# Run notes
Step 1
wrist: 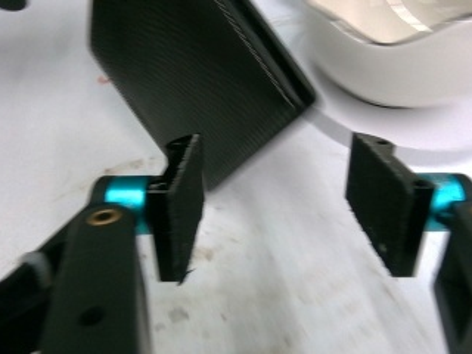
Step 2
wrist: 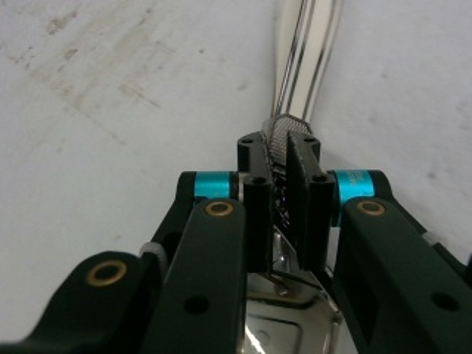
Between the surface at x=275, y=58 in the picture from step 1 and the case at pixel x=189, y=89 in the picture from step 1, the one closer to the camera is the surface at x=275, y=58 in the picture from step 1.
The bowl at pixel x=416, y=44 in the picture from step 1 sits 14.5 cm from the camera.
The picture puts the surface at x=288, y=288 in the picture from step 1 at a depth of 15.6 cm.
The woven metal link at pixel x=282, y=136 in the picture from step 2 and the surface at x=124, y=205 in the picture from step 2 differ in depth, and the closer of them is the woven metal link at pixel x=282, y=136 in the picture from step 2.
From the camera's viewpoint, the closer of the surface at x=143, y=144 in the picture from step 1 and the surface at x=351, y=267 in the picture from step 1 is the surface at x=351, y=267 in the picture from step 1.
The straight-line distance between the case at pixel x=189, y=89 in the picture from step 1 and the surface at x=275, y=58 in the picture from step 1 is 5.4 cm.
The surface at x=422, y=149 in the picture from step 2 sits 10.4 cm from the camera.
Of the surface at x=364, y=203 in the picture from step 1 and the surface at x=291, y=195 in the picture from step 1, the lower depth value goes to the surface at x=364, y=203 in the picture from step 1.
